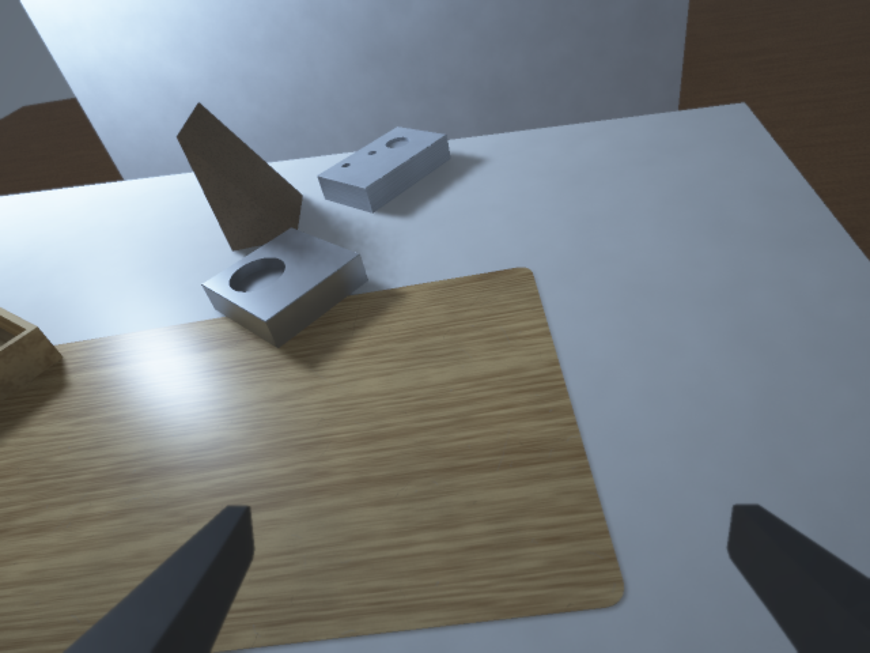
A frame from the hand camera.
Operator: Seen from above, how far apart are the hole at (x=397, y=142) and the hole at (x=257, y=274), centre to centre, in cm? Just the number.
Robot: 20
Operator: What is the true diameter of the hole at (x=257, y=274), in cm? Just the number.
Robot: 4
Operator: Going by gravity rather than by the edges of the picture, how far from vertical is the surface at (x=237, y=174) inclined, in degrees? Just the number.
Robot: 29
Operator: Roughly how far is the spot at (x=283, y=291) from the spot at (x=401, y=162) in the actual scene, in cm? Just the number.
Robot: 17
